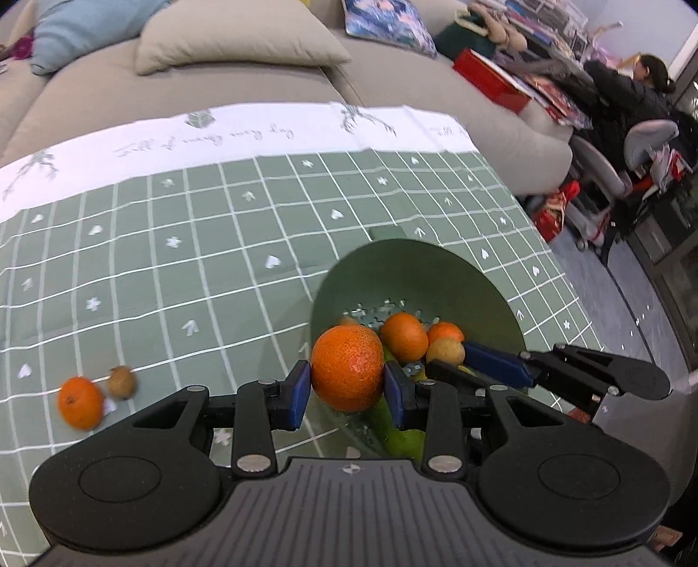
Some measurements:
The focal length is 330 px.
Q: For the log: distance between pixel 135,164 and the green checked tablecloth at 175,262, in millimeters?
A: 182
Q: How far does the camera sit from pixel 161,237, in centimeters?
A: 29.7
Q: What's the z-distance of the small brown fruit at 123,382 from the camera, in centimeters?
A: 20.4
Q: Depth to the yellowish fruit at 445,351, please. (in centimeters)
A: 19.4
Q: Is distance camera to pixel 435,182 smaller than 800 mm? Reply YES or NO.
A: YES
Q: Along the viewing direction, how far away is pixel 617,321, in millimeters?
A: 1172
